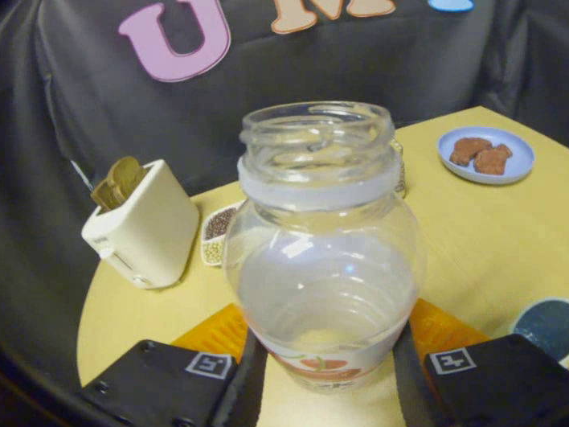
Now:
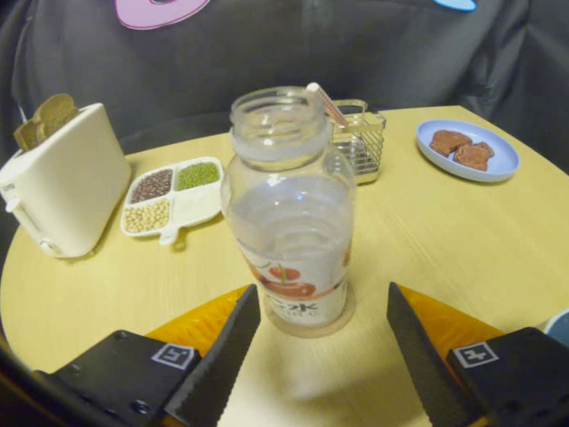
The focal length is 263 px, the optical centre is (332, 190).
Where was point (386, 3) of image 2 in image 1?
[389, 20]
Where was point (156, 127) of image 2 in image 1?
[210, 167]
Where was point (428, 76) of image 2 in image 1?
[446, 83]
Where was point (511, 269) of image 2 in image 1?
[524, 263]
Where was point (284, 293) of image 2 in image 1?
moved
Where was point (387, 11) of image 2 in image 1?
[392, 28]
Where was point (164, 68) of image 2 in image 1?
[205, 116]
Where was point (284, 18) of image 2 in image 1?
[302, 54]
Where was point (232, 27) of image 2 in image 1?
[257, 71]
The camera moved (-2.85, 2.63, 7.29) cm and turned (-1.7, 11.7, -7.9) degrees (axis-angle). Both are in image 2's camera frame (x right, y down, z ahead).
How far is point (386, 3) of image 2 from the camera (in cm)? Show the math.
In image 1: (389, 20)
Lens distortion: too large to triangulate
Depth by eye ≈ 48.4 cm
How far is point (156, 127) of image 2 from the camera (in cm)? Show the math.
In image 1: (210, 167)
Lens distortion: too large to triangulate
Depth by eye ≈ 51.1 cm
